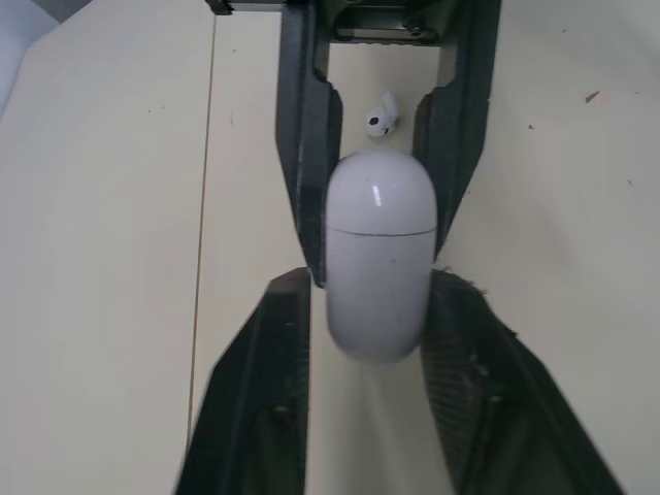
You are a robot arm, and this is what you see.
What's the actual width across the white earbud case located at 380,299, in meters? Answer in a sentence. The white earbud case located at 380,299 is approximately 0.021 m in width.
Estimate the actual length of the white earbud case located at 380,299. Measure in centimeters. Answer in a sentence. In the real world, the longest dimension of the white earbud case located at 380,299 is about 4.3 cm.
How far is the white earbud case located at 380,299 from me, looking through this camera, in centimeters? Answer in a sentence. The range from the camera to the white earbud case located at 380,299 is 7.7 cm.
